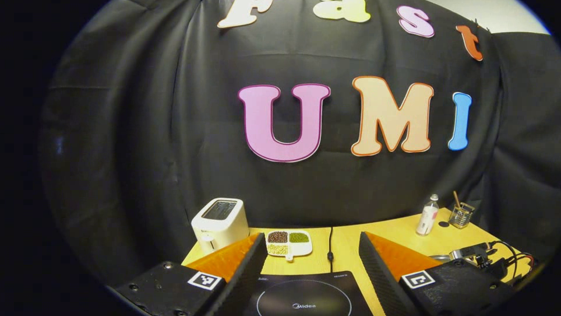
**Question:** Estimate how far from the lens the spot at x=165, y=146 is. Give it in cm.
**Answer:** 61.0 cm or so.

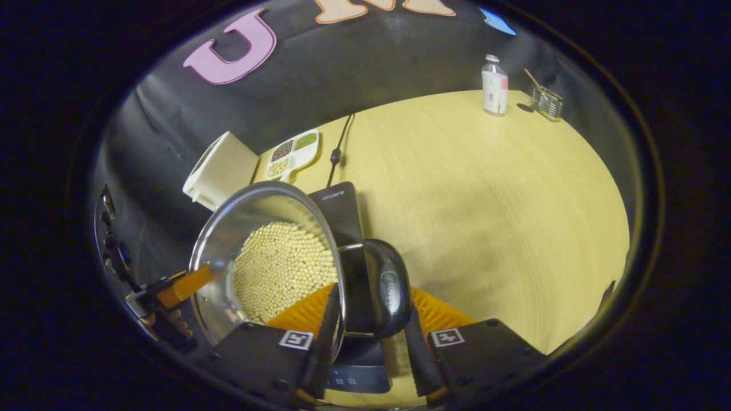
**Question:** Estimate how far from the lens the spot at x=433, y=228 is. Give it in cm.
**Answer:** 23.9 cm or so.

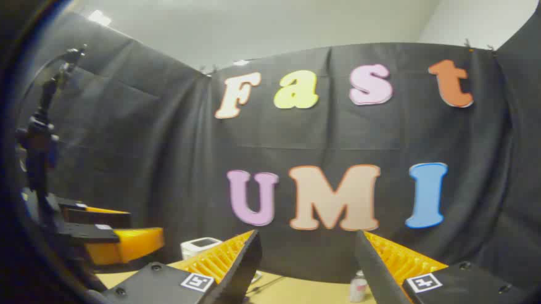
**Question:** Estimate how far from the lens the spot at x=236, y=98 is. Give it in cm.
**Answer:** 111.0 cm or so.

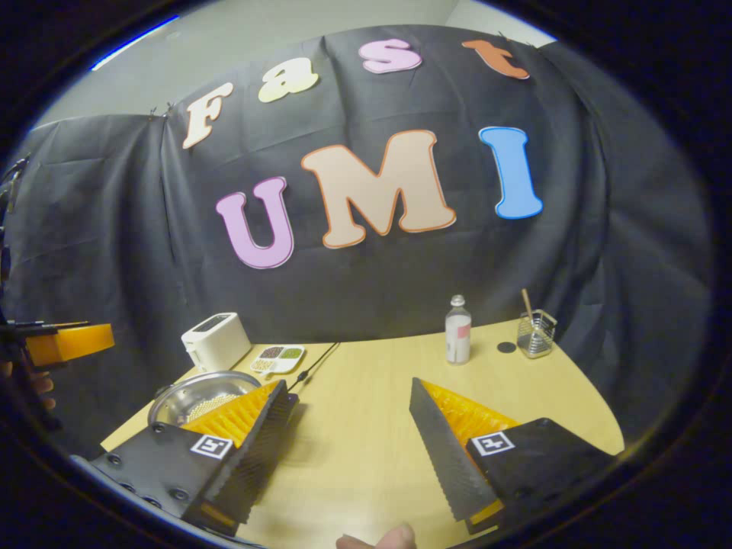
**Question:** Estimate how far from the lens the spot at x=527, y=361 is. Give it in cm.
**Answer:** 47.8 cm or so.

